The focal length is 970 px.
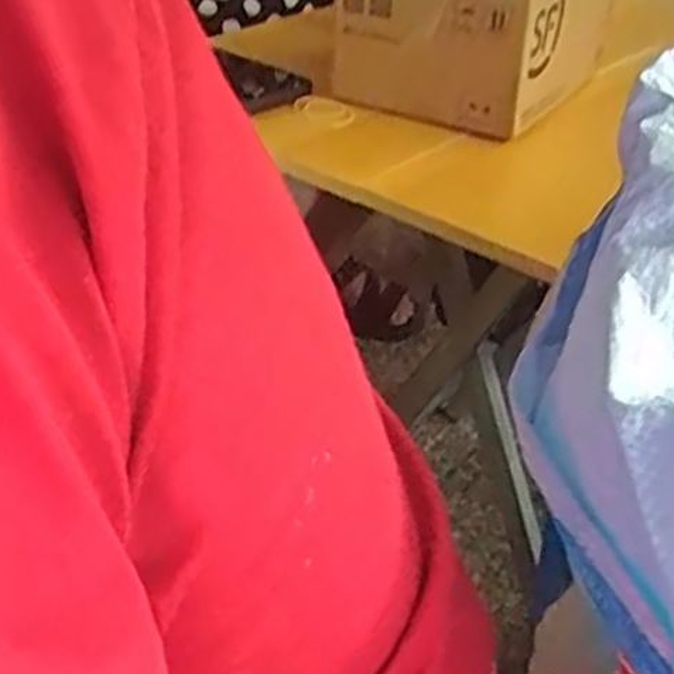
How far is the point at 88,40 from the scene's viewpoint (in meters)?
0.147

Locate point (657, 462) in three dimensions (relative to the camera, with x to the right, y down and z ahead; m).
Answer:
(0.069, 0.027, 0.210)

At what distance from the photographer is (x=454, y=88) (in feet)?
2.254

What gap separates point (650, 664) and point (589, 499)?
1.73 inches

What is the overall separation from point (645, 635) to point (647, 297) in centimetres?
8.7

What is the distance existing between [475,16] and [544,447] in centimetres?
43.8

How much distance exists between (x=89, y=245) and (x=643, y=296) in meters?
0.167

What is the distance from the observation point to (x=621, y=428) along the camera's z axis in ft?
0.733

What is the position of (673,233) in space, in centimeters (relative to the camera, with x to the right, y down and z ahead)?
(9.5, -2.9, 27.5)

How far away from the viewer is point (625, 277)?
0.262 m

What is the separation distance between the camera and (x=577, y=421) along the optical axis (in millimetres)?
260

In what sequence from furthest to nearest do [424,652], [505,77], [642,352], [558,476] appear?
[505,77], [558,476], [642,352], [424,652]

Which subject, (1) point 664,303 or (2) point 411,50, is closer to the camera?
(1) point 664,303

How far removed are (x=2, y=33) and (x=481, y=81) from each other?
57.0 centimetres

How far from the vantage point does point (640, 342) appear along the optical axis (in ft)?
0.802

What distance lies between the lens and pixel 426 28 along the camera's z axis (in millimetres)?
663

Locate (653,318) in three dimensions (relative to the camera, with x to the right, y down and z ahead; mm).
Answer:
(83, -5, 256)

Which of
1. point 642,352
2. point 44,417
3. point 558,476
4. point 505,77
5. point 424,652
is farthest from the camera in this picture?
point 505,77

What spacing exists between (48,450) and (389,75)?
0.627 metres

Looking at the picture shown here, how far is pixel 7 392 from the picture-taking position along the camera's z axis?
129 mm

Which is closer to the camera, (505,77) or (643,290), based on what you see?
(643,290)

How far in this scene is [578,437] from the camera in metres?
0.259

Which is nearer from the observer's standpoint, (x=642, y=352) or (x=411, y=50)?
(x=642, y=352)
